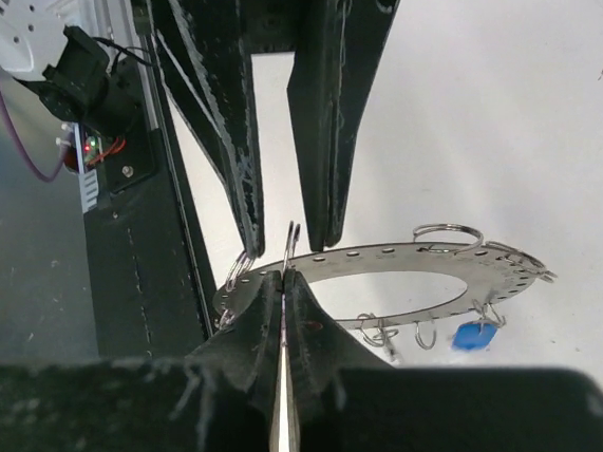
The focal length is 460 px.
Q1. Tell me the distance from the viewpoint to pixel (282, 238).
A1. 0.463 m

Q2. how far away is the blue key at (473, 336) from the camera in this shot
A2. 0.374 m

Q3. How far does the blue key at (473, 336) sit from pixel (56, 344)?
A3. 0.450 m

